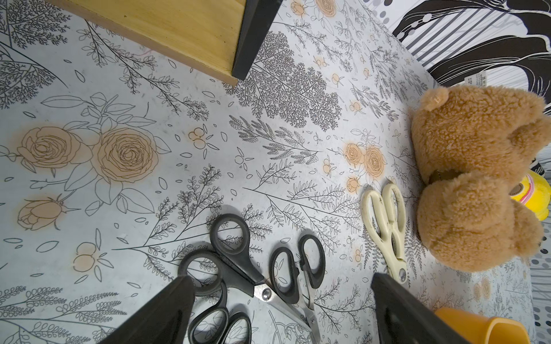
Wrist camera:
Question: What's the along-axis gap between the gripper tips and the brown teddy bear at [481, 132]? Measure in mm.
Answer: 177 mm

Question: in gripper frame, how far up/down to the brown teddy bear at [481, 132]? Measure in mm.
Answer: 21 mm up

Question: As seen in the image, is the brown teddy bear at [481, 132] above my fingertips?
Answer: yes

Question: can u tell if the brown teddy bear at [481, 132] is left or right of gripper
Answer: right

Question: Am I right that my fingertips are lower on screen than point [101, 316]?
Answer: no

